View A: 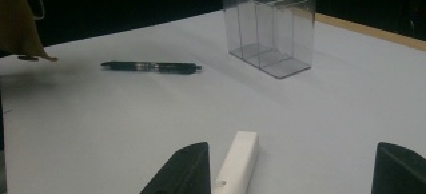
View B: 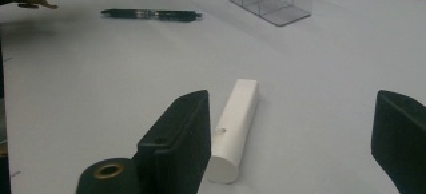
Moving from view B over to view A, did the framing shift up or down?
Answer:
up
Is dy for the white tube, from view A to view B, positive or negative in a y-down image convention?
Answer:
negative
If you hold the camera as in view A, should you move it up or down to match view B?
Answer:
down
